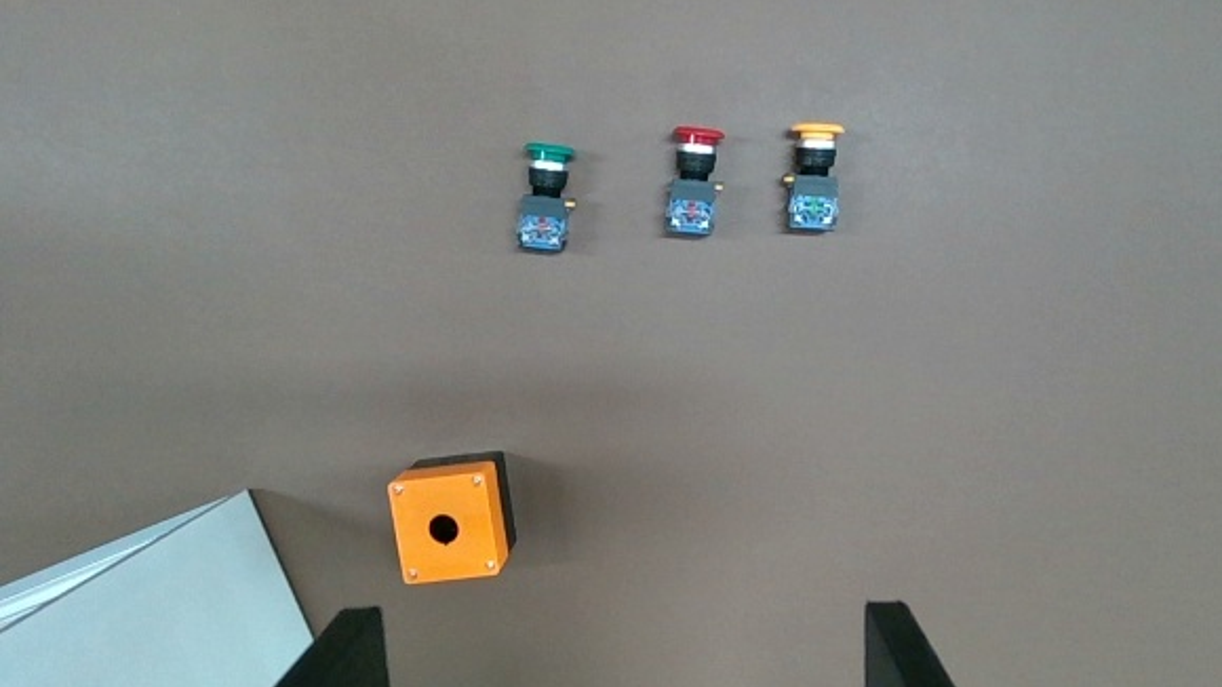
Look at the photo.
The orange box seen at (447,502) has a width of 8 centimeters.
